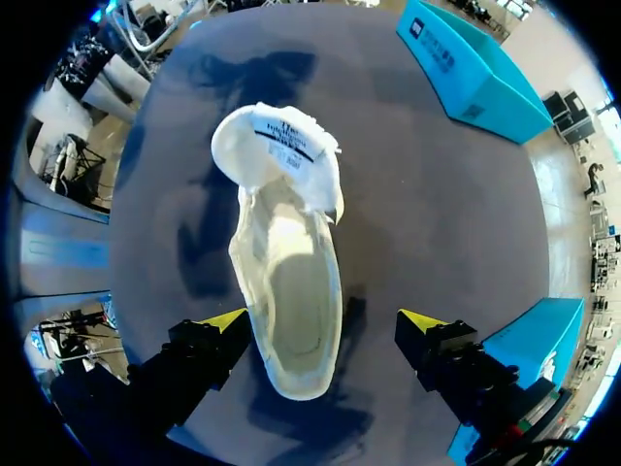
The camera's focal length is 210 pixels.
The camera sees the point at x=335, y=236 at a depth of 241 mm.
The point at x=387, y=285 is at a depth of 240 mm.
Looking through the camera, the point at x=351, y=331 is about 231 mm away.
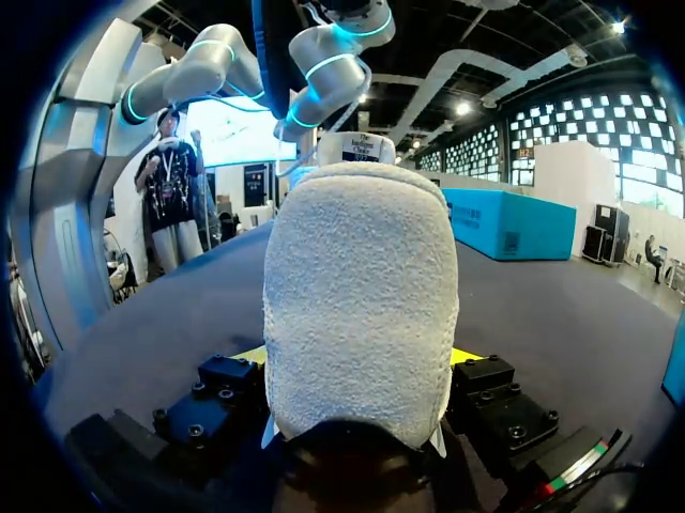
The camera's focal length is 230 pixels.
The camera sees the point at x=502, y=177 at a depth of 5464 mm.
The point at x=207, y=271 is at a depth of 326 mm.
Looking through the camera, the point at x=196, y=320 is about 190 mm away.
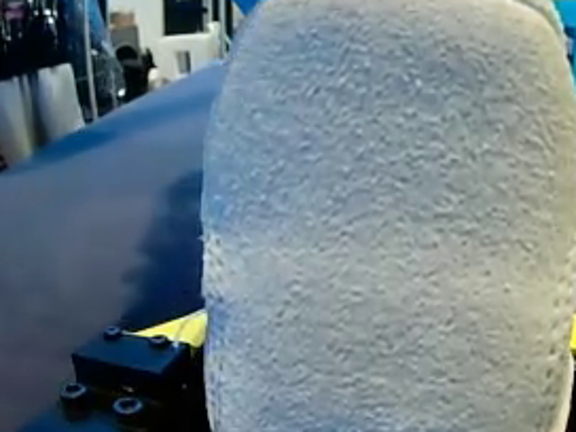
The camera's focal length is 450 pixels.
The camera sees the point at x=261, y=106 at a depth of 64 mm.
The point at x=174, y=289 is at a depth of 204 mm.
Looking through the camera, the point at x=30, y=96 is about 1368 mm away.
